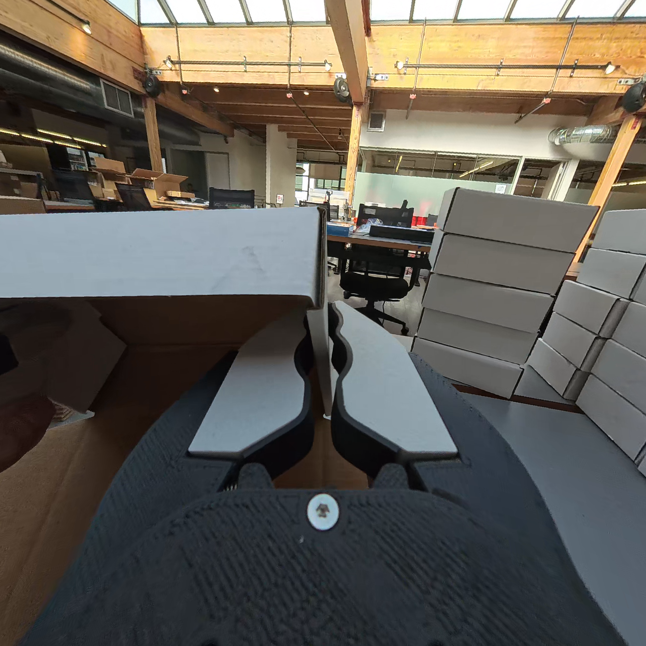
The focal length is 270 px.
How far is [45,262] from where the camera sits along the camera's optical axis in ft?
0.313

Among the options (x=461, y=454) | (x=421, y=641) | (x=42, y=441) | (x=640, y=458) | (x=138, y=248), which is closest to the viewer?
(x=421, y=641)

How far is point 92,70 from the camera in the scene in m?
4.869

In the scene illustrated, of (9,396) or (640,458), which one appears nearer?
(9,396)

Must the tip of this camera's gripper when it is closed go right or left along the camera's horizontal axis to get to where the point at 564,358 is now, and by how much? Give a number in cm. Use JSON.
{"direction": "right", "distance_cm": 37.6}

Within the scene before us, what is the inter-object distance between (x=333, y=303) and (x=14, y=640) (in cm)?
19.2

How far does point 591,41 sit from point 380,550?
7.449m

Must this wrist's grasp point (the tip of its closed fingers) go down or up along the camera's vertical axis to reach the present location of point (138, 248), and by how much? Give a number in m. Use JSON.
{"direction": "up", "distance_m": 0.020}

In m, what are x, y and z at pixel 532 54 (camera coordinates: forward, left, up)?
(4.447, -3.431, 4.403)

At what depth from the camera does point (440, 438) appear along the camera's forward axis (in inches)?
2.62

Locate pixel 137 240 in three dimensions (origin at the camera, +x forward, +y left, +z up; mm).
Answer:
(103, 70, 31)

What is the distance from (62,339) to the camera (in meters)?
0.148

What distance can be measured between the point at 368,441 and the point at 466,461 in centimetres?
2.2

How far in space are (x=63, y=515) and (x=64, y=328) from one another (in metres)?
0.097

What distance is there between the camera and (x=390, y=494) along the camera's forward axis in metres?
0.052

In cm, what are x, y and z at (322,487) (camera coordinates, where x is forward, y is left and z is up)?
(15.5, 0.0, -9.4)

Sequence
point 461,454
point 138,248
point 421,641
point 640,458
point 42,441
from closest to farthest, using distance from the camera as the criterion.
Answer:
point 421,641 → point 461,454 → point 138,248 → point 42,441 → point 640,458

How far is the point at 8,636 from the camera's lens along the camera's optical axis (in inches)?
4.38

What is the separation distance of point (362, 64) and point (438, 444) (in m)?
6.032

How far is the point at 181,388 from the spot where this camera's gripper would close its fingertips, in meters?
0.121

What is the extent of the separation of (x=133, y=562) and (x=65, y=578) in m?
0.013

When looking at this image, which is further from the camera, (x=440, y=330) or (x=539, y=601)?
(x=440, y=330)

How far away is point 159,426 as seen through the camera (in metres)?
0.069

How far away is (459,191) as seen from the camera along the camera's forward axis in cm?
33.5

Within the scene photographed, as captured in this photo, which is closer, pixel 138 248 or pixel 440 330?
pixel 138 248

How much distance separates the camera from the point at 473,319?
1.302 feet

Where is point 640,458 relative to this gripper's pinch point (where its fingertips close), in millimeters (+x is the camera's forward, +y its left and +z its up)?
(158, -354, -158)
